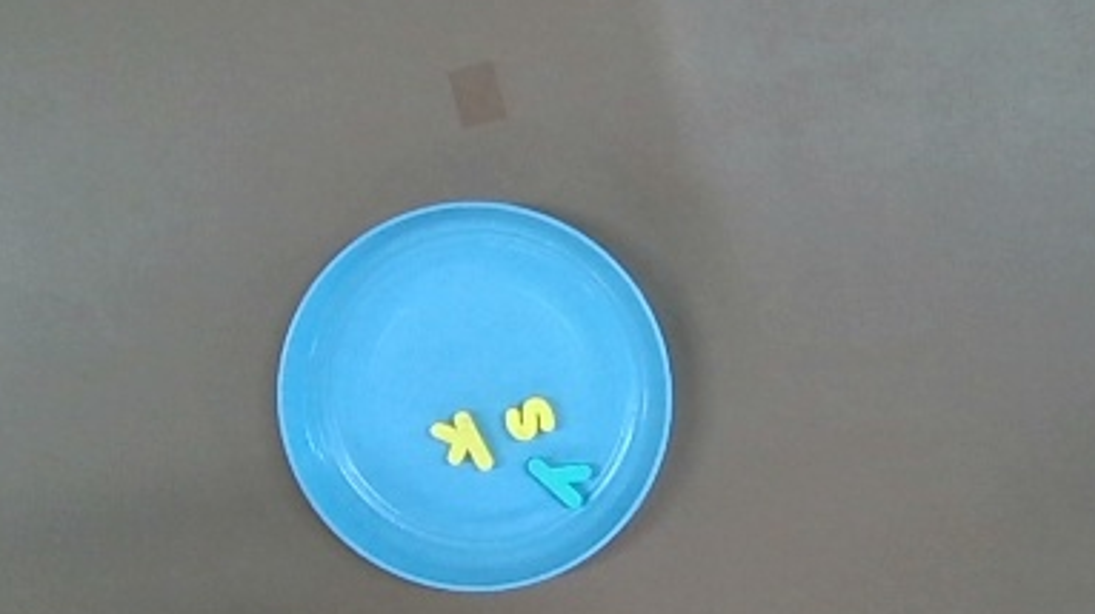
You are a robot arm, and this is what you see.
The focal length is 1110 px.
The breadth of the blue plate located at [481, 312] is about 19.7 centimetres.
